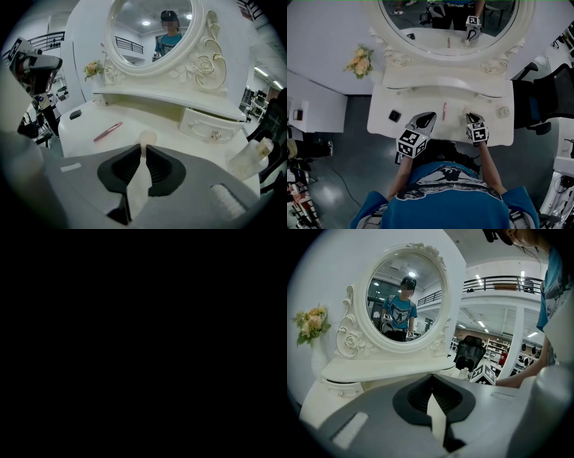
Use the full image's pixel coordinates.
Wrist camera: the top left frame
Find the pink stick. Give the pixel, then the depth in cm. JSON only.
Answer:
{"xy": [107, 131], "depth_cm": 19.4}

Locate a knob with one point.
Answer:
(216,133)

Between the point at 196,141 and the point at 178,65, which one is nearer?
the point at 196,141

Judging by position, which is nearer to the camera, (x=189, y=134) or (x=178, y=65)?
(x=189, y=134)

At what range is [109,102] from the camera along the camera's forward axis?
1.271 feet

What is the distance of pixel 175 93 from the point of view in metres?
0.202

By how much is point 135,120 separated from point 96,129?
0.484ft

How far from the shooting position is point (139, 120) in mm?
243

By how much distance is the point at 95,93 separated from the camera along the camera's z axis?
0.364 m

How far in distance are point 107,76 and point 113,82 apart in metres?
0.064

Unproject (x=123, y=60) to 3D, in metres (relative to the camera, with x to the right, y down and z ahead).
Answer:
(-0.112, -0.295, 0.316)

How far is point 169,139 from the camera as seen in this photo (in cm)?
16.5

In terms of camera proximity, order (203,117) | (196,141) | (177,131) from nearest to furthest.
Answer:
(203,117)
(196,141)
(177,131)

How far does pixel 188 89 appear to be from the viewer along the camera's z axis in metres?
0.223

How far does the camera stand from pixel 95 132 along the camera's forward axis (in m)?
0.199

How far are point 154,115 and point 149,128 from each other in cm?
7.7

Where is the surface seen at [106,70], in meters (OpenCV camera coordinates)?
(-0.256, -0.294, 0.397)

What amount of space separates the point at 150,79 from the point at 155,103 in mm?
109

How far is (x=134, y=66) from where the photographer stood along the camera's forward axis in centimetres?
28.8
